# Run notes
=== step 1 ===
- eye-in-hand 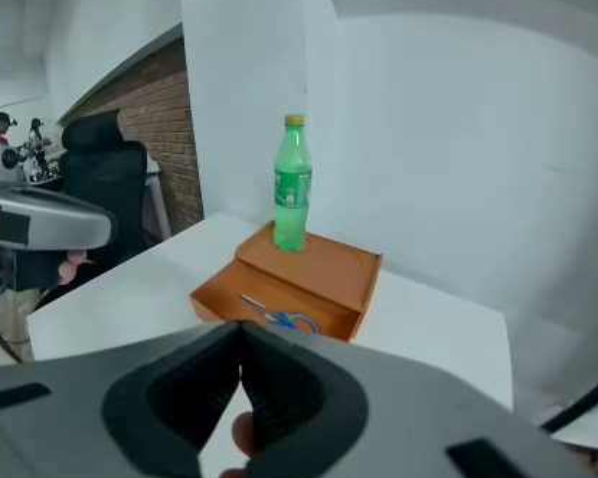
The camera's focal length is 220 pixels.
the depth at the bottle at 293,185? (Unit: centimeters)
~33.2 centimeters

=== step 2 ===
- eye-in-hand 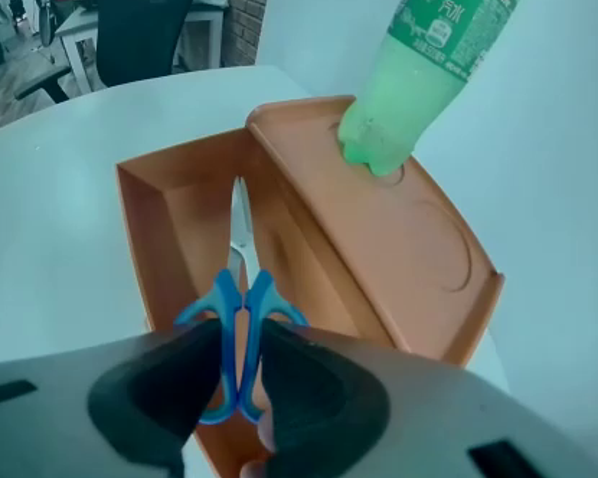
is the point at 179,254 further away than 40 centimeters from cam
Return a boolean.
false

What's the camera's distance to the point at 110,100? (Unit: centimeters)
~20.4 centimeters

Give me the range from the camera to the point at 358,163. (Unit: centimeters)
~17.8 centimeters

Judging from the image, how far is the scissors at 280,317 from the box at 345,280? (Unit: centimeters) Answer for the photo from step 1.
~12.2 centimeters

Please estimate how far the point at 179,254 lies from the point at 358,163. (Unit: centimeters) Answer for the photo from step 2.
~16.8 centimeters

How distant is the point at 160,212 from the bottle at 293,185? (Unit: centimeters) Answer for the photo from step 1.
~128.3 centimeters

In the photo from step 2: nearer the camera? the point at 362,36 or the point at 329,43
the point at 362,36

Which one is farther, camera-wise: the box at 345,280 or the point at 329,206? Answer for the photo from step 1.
the point at 329,206

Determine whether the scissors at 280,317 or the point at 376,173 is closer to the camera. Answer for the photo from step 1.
the scissors at 280,317

